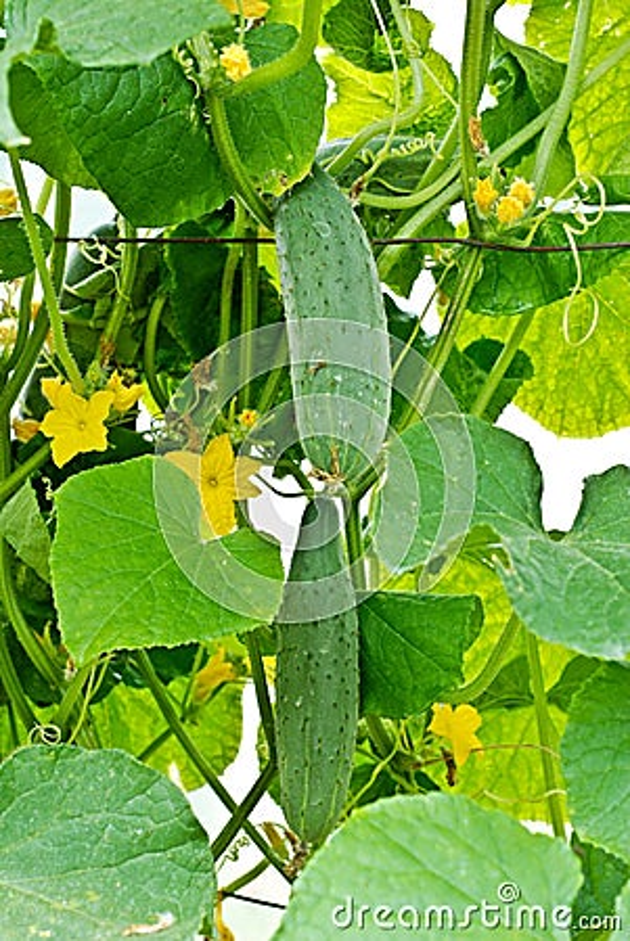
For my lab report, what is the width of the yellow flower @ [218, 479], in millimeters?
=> Around 38 mm across.
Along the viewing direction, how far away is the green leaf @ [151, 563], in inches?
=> The camera is 36.0 in from the green leaf @ [151, 563].
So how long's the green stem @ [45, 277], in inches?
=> Best guess, 4.5 in.
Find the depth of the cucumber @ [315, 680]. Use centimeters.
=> 92.7 cm from the camera.
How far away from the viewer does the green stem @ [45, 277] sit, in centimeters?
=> 98.1 cm, roughly.
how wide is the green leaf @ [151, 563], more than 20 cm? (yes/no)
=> no
